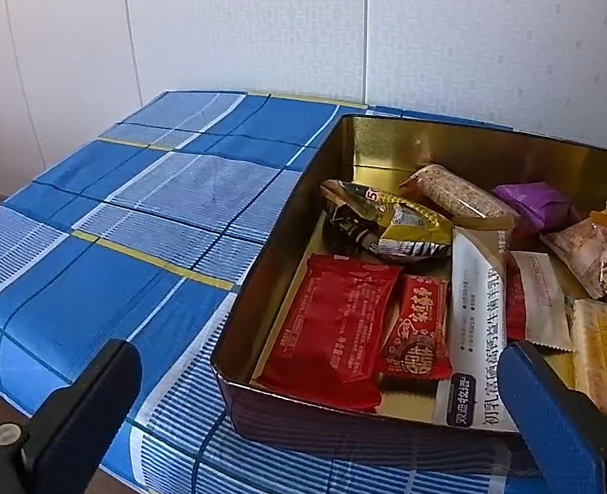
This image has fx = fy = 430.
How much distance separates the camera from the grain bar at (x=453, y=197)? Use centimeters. 32.9 cm.
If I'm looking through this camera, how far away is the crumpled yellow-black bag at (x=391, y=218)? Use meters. 0.285 m.
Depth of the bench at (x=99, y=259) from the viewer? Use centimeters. 31.8 cm.
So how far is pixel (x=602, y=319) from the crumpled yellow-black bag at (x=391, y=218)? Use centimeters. 15.5 cm.
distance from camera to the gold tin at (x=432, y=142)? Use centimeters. 38.1 cm.
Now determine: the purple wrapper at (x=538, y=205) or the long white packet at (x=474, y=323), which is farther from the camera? The purple wrapper.
